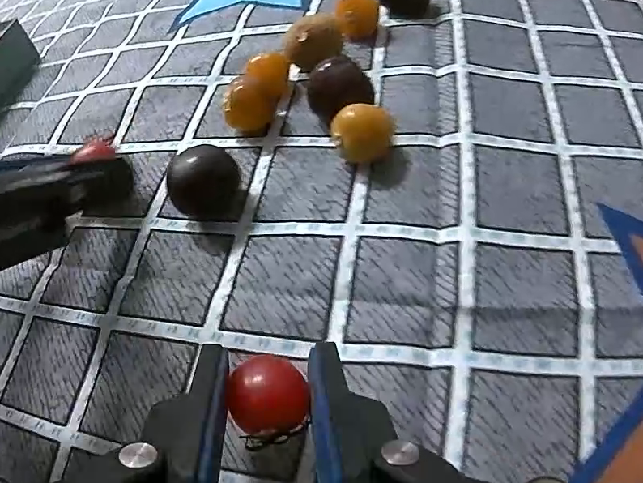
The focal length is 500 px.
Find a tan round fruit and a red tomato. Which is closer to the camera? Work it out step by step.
Tan round fruit: at (315, 38), depth ≈ 20.1 cm
Red tomato: at (266, 389), depth ≈ 11.0 cm
Comparison: 11.0 < 20.1
Answer: red tomato
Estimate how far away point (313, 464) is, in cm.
12.3
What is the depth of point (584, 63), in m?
0.182
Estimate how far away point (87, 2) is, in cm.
34.9
